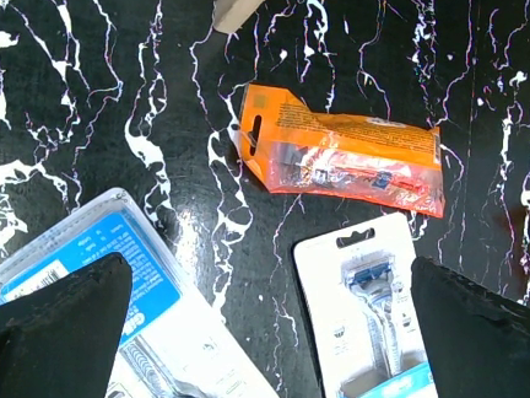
The forward distance from the fingertips along the approach axis to the orange pouch at pixel (298, 150) is 16.1 centimeters.
The TCP must translate sideways to align with the orange pouch at pixel (298, 150), by 1.3 centimeters right.
